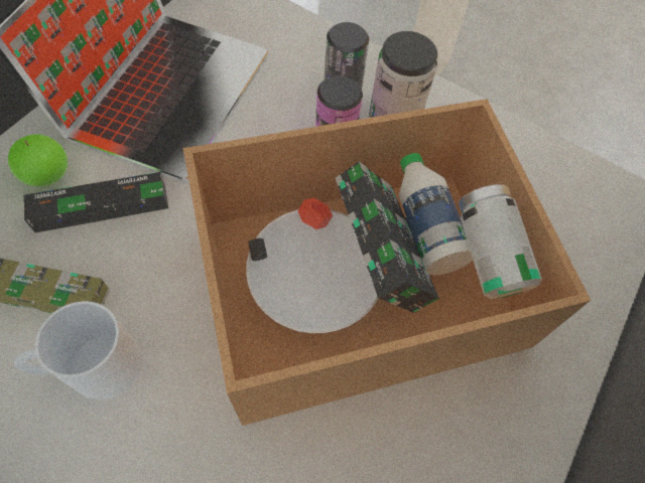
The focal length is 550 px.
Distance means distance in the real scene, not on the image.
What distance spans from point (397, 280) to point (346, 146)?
0.685 ft

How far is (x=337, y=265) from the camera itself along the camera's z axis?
781 millimetres

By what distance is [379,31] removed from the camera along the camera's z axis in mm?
1623

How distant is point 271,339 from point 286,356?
31mm

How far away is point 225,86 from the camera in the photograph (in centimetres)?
92.6

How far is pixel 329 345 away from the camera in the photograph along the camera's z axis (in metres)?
0.729

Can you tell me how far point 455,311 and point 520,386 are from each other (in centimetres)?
13.0

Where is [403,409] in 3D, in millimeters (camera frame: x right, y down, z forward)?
(103, 214, 696)

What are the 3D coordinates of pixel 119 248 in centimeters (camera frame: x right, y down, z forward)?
(-28.5, 0.9, 78.8)

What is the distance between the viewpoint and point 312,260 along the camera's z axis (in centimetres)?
78.4

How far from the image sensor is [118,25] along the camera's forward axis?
89.8 cm

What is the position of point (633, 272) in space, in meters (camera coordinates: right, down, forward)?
(0.467, 0.046, 0.803)

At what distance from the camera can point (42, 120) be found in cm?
88.9

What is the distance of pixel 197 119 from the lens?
88.9 cm

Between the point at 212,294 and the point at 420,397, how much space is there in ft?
1.013

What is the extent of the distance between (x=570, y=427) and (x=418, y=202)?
350 mm

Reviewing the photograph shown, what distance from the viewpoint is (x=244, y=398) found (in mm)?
566

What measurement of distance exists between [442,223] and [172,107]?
492 mm
